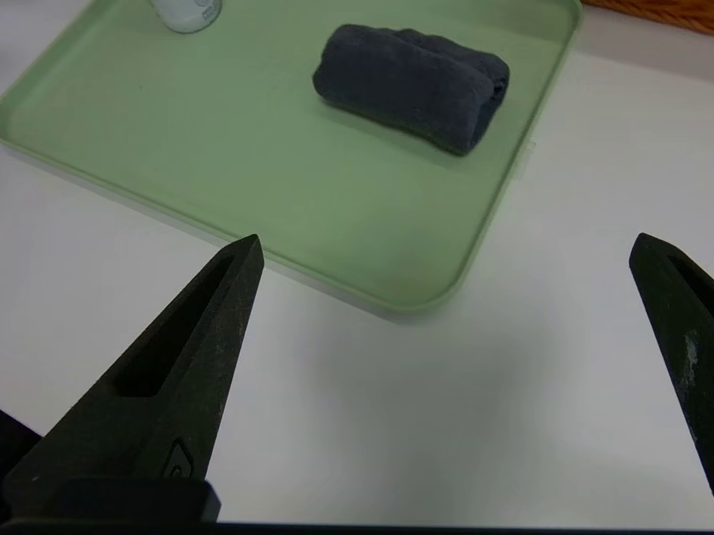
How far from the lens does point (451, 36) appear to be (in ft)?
1.13

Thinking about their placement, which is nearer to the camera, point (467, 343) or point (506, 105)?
point (467, 343)

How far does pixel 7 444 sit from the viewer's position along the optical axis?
0.41m

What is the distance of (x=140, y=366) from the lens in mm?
85

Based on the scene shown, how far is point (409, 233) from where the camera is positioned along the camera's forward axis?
0.942 ft

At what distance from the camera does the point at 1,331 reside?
0.32 metres

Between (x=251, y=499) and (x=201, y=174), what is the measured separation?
0.21m

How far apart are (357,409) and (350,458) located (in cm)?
2.4

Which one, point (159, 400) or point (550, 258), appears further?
point (550, 258)

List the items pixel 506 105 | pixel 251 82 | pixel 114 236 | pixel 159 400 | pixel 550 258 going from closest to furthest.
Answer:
pixel 159 400 < pixel 550 258 < pixel 506 105 < pixel 114 236 < pixel 251 82

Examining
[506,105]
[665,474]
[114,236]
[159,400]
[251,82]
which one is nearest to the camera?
[159,400]

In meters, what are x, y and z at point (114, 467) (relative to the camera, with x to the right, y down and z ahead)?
(-0.031, 0.026, 0.065)

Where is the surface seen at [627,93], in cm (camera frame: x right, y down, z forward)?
(17.7, -11.4, 29.9)

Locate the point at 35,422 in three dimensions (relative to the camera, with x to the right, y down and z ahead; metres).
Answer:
(-0.181, 0.088, 0.289)

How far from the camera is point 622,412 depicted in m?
0.23

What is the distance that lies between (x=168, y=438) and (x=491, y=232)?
23.6 centimetres

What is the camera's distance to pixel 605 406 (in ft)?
0.75

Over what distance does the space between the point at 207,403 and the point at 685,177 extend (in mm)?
295

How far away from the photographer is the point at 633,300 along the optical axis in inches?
9.70

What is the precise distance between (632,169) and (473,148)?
0.319 feet

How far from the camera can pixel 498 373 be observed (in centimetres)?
24.6

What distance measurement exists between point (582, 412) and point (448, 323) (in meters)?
0.08

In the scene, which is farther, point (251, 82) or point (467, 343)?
point (251, 82)
